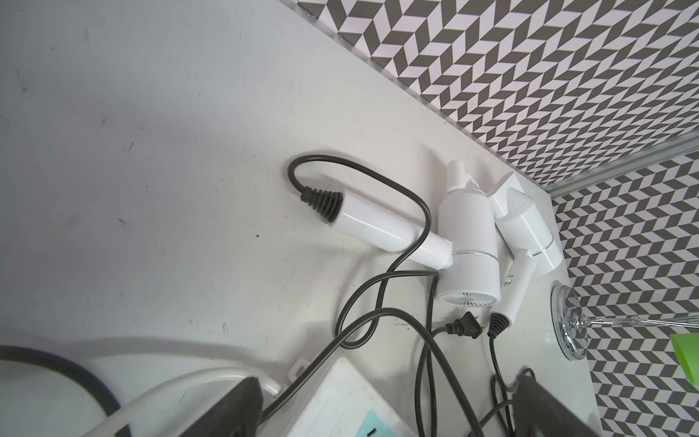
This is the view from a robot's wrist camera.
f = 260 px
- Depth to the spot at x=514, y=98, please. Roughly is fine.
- 42 centimetres
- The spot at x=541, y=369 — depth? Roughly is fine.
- 39 centimetres
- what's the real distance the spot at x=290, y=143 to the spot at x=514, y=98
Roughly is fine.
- 39 centimetres
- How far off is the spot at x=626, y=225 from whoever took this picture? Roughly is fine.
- 58 centimetres
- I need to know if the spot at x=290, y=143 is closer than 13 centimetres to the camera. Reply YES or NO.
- NO
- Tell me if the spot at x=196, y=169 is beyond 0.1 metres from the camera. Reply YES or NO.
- YES
